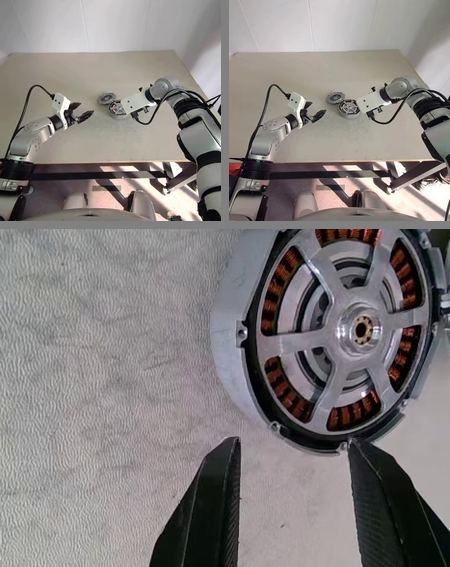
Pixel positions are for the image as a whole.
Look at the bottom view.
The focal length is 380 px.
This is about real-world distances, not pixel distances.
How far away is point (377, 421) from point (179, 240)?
107 millimetres

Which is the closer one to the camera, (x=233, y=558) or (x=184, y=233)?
(x=233, y=558)

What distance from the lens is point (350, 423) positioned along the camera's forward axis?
15.3 cm

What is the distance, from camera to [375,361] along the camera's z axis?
0.147 metres

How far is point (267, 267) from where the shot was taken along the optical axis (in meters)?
0.122

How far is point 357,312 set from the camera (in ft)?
0.443

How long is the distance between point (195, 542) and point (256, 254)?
0.092 m

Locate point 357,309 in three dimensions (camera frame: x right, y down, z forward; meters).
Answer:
(0.049, -0.033, 0.135)

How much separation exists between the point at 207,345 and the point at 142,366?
25 mm

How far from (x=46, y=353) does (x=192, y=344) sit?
4.8cm

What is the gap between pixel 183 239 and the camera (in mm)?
129

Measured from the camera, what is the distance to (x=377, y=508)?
77 mm

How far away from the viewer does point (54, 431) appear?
12.8 cm

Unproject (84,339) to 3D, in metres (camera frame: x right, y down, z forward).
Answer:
(-0.045, -0.019, 0.124)

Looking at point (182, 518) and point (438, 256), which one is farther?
point (438, 256)

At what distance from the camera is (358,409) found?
15.4 cm

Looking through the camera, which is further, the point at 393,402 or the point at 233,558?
the point at 393,402
